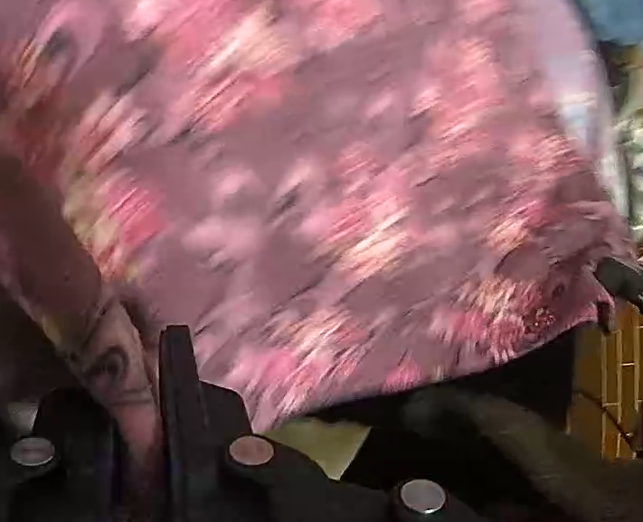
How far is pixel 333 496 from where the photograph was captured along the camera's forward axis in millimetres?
75

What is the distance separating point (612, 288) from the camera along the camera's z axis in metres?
0.320

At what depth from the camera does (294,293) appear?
17.7 centimetres

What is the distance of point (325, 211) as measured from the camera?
0.618 ft

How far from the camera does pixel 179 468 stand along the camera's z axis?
0.075m

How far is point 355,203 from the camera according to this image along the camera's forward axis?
0.201 metres

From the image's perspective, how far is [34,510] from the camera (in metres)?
0.062

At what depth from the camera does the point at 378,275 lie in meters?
0.214

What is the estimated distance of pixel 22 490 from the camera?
0.062 meters
